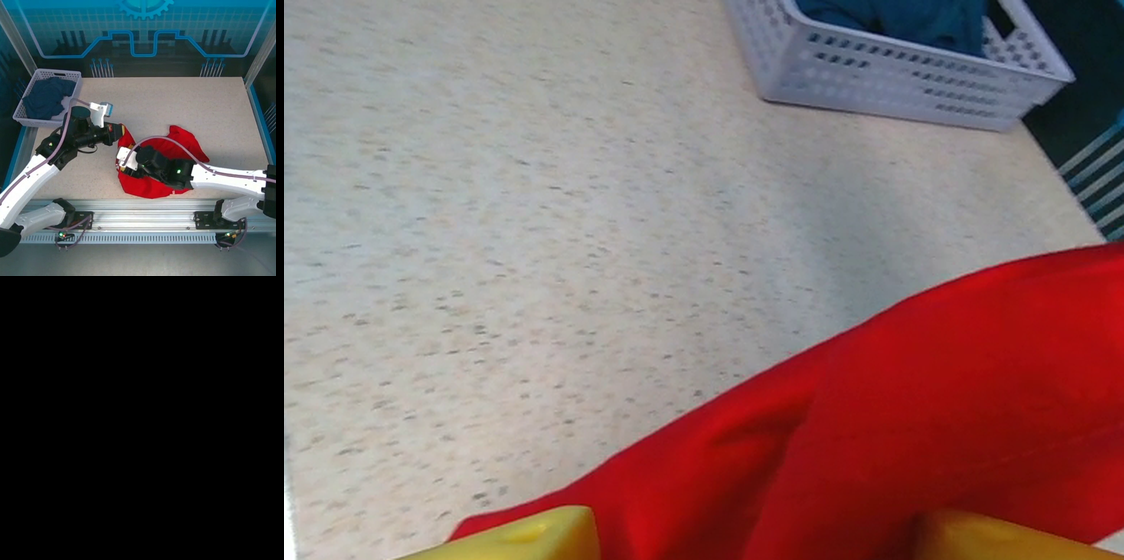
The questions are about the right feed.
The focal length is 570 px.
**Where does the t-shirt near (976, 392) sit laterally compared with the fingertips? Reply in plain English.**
The left/right gap between the gripper fingers and the t-shirt near (976, 392) measures 3.4 cm right.

